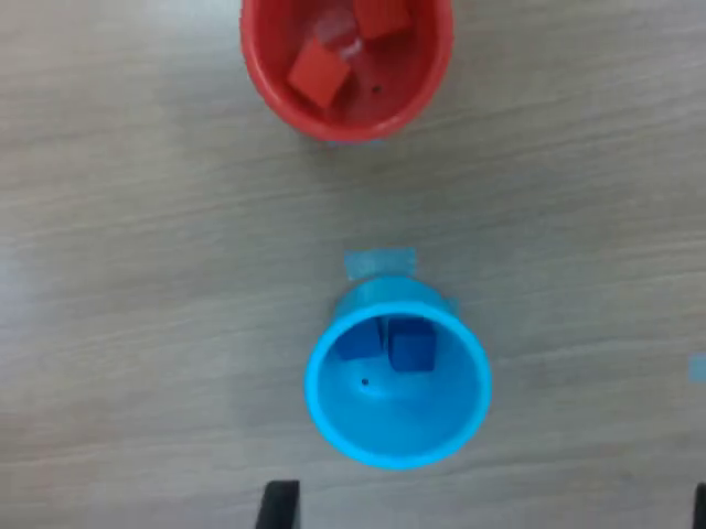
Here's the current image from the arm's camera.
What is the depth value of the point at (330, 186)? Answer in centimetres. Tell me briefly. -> About 40.2 cm from the camera.
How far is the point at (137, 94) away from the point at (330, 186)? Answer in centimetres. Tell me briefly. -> Close to 12.1 cm.
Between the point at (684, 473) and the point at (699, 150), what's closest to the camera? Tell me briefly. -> Closer: the point at (699, 150)
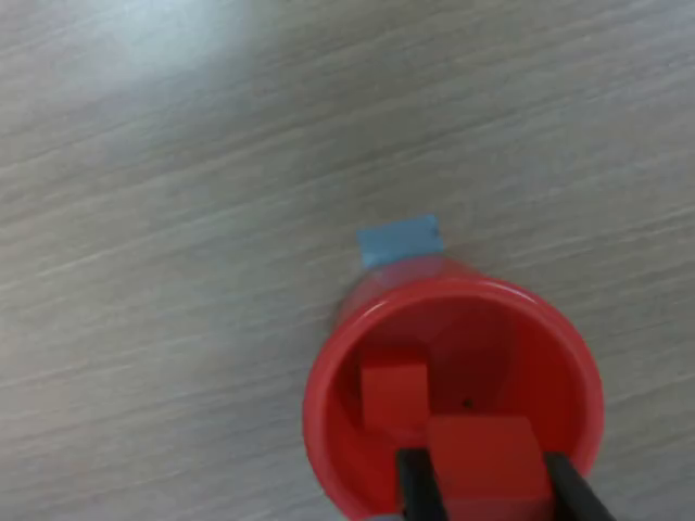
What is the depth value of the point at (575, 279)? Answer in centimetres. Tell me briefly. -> About 28.0 cm from the camera.
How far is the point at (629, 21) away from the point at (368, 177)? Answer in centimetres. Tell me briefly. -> Close to 11.7 cm.
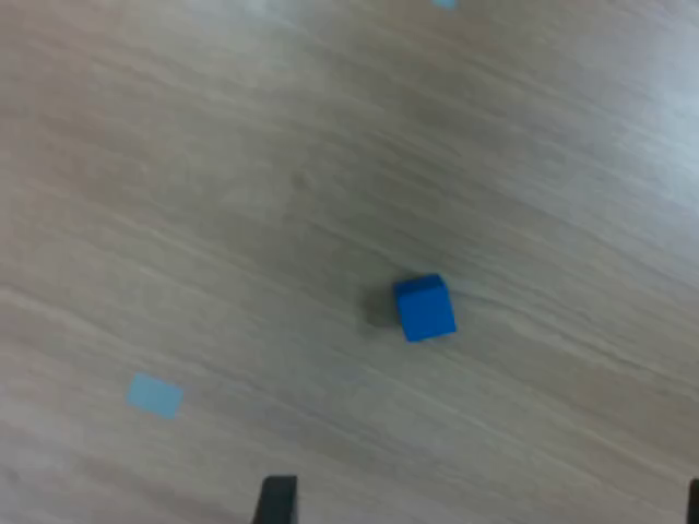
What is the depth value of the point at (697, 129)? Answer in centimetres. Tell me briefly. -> About 33.7 cm from the camera.
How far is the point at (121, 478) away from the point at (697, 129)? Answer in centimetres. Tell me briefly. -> Close to 35.4 cm.
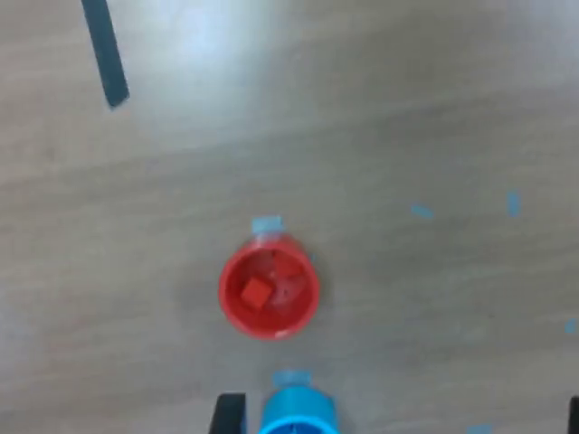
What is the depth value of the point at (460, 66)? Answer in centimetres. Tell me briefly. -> About 54.0 cm from the camera.
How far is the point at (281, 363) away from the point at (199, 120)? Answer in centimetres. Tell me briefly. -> Close to 28.0 cm.
